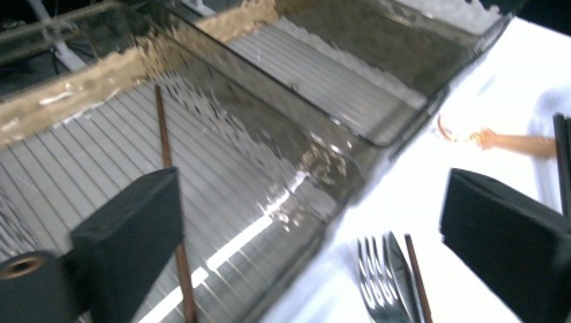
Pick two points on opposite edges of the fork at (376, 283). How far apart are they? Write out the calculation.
Actual size ≈ 2.3 cm
Opposite edges: (361, 289), (392, 278)
Apparent size = √((392 − 361)² + (289 − 278)²) = 33 px
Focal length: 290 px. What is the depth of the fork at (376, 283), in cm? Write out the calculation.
Distance from the camera = focal length × actual size / apparent size = 290 × 2.3 / 33 = 20.2 cm
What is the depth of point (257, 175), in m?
0.241
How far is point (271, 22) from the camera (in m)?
0.390
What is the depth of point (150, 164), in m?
0.240
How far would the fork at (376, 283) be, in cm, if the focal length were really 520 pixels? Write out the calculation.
Distance from the camera = focal length × actual size / apparent size = 520 × 2.3 / 33 = 36.2 cm
